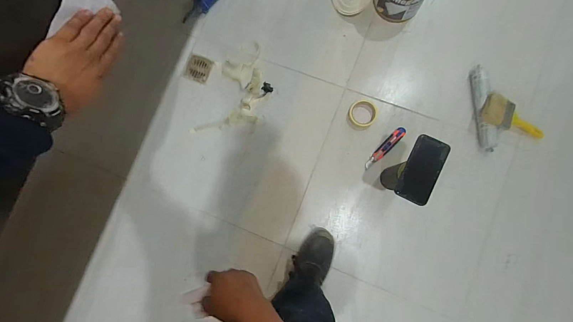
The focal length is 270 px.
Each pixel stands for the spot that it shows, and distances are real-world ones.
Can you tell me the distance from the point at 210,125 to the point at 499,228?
107.9cm

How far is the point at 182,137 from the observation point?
3.366 feet

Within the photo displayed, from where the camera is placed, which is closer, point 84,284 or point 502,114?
point 502,114

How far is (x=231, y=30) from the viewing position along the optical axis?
1055 mm

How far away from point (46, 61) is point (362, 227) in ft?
2.903

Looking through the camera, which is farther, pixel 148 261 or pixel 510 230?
pixel 148 261

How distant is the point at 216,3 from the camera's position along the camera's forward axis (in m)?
1.068

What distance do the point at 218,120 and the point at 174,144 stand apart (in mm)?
192

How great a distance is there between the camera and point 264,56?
1.012 m

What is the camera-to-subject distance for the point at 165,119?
1.043 metres

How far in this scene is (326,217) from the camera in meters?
0.951

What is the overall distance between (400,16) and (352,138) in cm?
45.2

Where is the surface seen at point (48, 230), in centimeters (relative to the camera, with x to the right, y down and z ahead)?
(-84.1, 24.7, 96.0)

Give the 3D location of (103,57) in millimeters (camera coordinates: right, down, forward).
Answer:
(-274, -155, 406)

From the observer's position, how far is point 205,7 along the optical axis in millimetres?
1057

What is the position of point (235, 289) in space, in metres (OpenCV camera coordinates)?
(-0.083, 0.208, 0.441)

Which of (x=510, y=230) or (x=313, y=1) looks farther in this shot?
(x=313, y=1)

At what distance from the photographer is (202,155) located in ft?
3.296

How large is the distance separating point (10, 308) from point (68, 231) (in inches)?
12.42

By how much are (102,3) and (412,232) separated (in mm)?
988

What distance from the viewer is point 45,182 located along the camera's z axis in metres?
0.912
